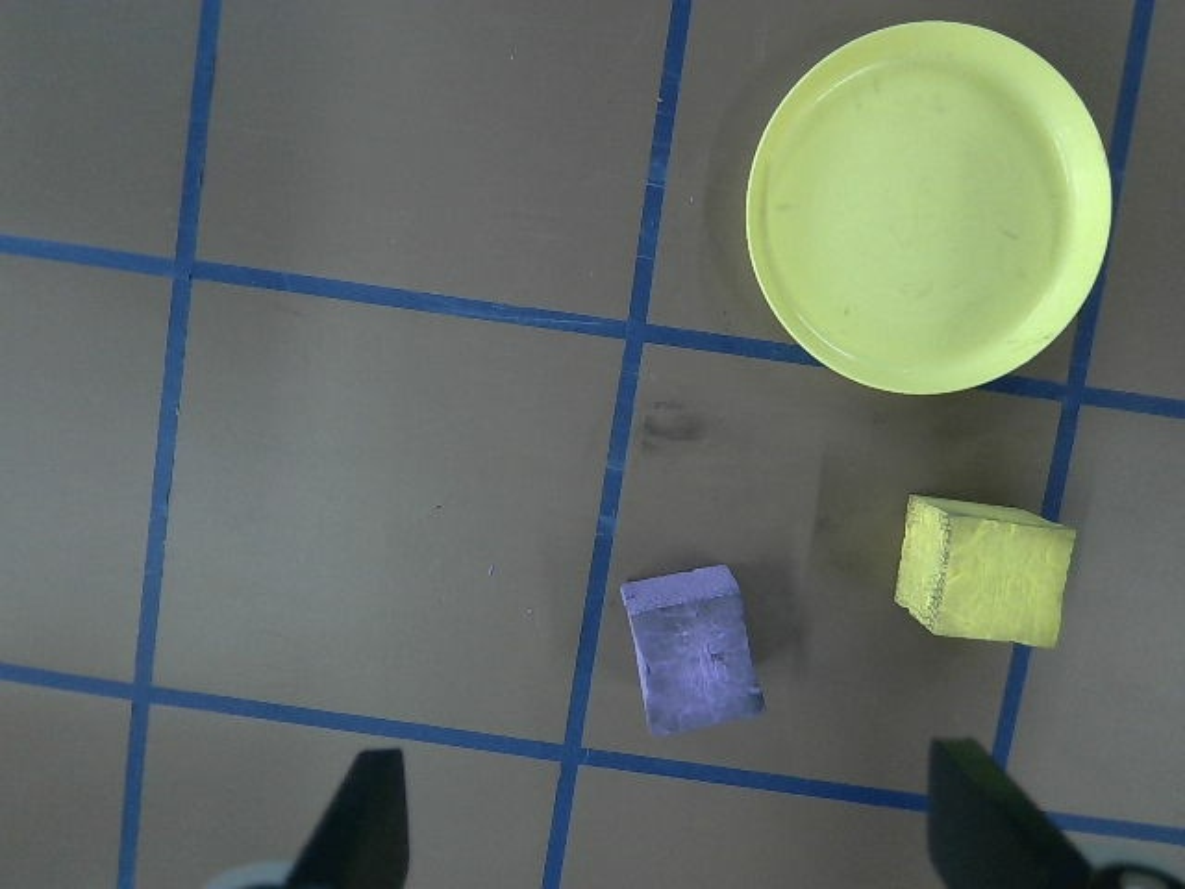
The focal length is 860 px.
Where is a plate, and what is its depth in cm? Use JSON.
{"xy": [926, 206], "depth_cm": 44.7}
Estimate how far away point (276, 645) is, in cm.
47.8
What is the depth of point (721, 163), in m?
0.448
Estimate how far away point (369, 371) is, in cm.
46.2
